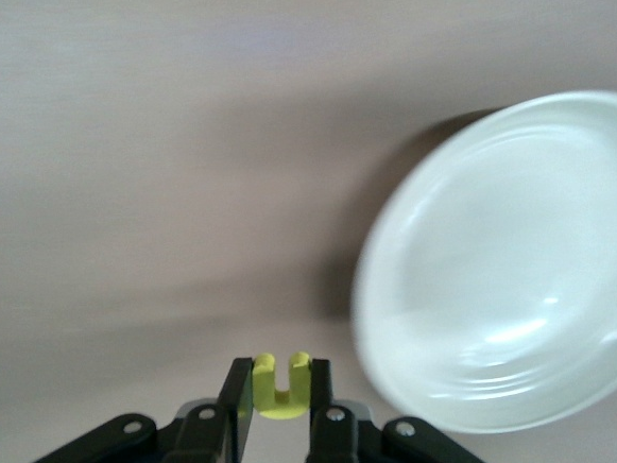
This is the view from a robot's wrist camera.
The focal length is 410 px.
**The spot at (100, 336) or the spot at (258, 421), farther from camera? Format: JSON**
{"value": "spot at (258, 421)"}

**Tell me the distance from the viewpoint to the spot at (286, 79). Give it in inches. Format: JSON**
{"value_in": 7.5}

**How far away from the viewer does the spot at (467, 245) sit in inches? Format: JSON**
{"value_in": 8.8}

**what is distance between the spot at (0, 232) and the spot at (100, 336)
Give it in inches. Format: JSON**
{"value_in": 2.8}

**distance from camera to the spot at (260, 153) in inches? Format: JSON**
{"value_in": 7.9}

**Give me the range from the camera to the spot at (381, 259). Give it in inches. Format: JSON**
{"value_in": 7.9}

